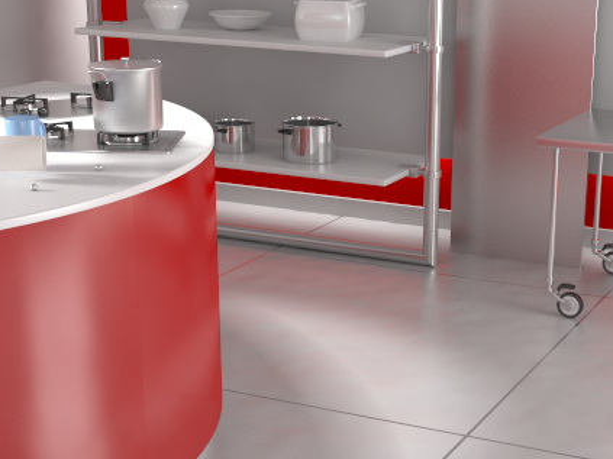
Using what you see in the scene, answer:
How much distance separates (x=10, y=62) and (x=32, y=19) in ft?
0.83

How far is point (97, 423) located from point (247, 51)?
3.29 m

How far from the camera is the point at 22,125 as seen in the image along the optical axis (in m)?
3.09

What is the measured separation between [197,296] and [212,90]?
2.93 m

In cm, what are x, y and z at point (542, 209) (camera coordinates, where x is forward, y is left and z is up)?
(540, -100, 9)

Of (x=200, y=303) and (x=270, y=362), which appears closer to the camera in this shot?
(x=200, y=303)

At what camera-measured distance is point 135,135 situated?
343 centimetres

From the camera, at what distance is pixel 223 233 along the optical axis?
587 cm

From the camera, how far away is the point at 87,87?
4.37 m

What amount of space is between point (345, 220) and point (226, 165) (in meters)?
0.90

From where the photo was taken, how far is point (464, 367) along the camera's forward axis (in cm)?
428

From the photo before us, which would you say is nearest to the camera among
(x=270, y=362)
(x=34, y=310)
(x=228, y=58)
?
(x=34, y=310)

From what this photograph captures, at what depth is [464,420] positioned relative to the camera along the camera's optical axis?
151 inches

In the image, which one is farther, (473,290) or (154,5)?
(154,5)

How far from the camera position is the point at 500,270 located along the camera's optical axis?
538 centimetres

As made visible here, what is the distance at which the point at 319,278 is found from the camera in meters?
5.27

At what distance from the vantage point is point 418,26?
5.56 meters

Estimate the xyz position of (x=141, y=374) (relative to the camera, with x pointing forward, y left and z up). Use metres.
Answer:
(3.07, 0.39, -0.34)

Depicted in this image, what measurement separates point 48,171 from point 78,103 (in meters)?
0.91

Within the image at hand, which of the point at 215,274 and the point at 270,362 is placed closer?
the point at 215,274

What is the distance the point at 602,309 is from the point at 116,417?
244 cm

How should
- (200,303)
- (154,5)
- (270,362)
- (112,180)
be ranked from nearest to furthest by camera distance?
1. (112,180)
2. (200,303)
3. (270,362)
4. (154,5)

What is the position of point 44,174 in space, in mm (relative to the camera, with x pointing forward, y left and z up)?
(3083, 609, 125)
